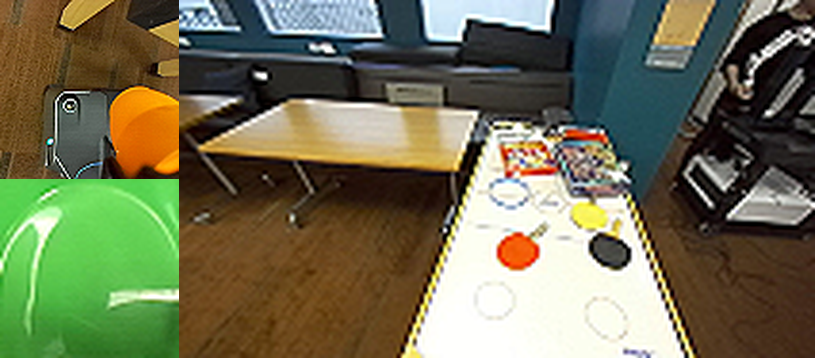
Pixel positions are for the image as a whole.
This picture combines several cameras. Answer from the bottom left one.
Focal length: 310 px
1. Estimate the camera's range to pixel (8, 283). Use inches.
8.3 inches
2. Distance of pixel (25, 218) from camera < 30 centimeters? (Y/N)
Y
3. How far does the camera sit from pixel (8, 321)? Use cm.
21.1 centimeters
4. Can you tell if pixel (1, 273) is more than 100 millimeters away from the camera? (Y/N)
Y
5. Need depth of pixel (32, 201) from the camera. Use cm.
20.0 centimeters
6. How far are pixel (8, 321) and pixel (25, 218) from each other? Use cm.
6.8 centimeters
